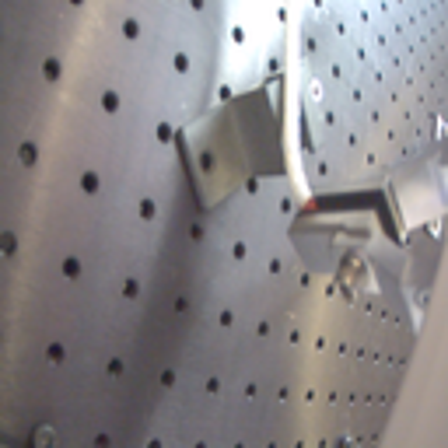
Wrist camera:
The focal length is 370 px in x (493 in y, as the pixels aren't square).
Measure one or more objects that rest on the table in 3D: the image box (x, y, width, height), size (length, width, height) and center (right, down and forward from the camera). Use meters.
metal bracket: [175, 77, 109, 133]; [0.036, 0.030, 0.028]; [0.005, -0.023, 0.153] m

